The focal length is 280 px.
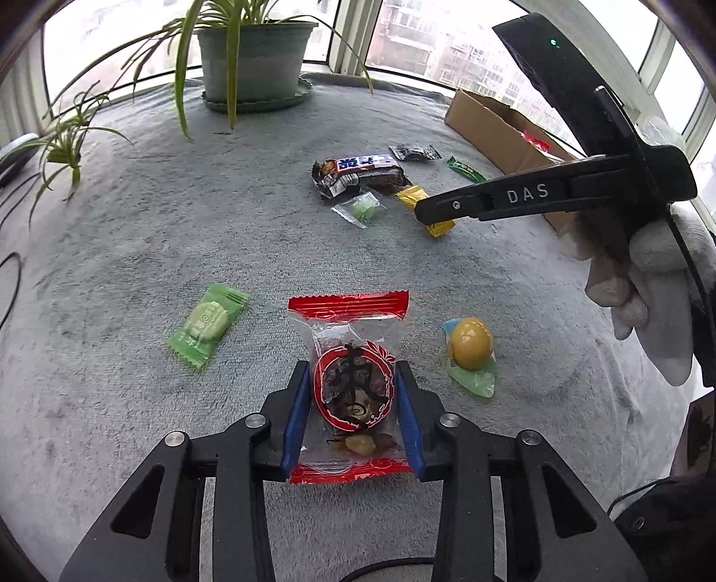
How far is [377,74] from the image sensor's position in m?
0.388

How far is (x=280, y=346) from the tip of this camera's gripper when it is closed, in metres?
0.037

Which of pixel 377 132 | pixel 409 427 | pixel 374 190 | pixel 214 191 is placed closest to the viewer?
pixel 409 427

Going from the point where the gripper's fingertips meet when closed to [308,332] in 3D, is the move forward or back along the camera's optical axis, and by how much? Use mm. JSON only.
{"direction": "back", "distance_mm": 19}

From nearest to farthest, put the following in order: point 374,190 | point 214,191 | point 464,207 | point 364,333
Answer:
point 364,333 < point 464,207 < point 214,191 < point 374,190

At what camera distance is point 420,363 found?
14.3 centimetres

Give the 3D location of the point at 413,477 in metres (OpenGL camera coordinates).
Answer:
(0.030, -0.087, -0.110)

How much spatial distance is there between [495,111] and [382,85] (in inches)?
8.07

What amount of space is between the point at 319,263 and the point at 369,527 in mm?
146

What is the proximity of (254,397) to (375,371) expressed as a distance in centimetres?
6.0

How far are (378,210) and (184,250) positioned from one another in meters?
0.139

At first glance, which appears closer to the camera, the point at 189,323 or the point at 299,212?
the point at 189,323

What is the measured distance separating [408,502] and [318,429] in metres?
0.062

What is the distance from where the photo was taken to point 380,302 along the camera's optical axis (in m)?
0.120

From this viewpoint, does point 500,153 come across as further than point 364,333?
Yes

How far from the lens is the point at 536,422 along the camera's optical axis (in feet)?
0.441

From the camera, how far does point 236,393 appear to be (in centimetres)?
11.6

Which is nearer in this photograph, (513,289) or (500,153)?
(513,289)

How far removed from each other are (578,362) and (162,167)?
0.398 m

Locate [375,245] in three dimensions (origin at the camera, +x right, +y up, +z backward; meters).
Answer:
(0.015, 0.034, -0.179)

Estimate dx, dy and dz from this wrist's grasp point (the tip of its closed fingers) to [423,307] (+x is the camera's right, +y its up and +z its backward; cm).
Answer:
(4.2, 2.9, -3.1)

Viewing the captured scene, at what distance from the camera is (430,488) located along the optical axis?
0.108 meters

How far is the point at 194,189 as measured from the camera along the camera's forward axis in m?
0.177

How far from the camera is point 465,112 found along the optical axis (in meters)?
0.299

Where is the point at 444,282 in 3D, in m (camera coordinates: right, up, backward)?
(0.060, 0.010, -0.175)

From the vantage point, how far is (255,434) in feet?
0.225

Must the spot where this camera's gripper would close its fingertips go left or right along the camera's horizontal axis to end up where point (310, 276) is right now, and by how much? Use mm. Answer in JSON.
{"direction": "left", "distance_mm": 24}
